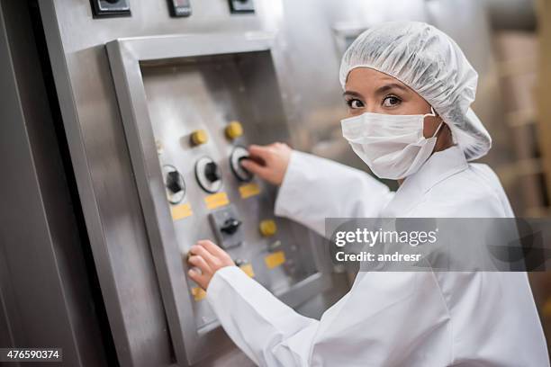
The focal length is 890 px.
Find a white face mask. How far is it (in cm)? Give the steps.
Position in the image: (390, 142)
Edges: (342, 131), (431, 151)
Apparent span = √((431 - 342)² + (151 - 131)²) = 91 px
Physical span ≈ 13.9 cm
Distance = focal length · physical span / apparent span = 890 · 13.9 / 91 = 135.9 cm
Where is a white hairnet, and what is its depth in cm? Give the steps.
Position in the image: (424, 74)
Edges: (368, 29), (491, 138)
Apparent span = √((491 - 368)² + (138 - 29)²) = 164 px
Physical span ≈ 24.7 cm
Distance = focal length · physical span / apparent span = 890 · 24.7 / 164 = 134.0 cm
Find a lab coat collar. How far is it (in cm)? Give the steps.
Position in the image: (426, 180)
Edges: (383, 216), (461, 150)
Apparent span = √((461 - 383)² + (216 - 150)²) = 102 px
Physical span ≈ 15.8 cm
Distance = focal length · physical span / apparent span = 890 · 15.8 / 102 = 137.9 cm
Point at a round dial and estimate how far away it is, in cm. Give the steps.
Position in the image: (174, 183)
Edges: (168, 165), (178, 202)
Apparent span = √((178 - 168)² + (202 - 165)²) = 38 px
Physical span ≈ 6.5 cm
Distance = focal length · physical span / apparent span = 890 · 6.5 / 38 = 152.2 cm
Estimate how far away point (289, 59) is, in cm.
167.1
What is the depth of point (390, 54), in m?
1.32
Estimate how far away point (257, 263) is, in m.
1.61
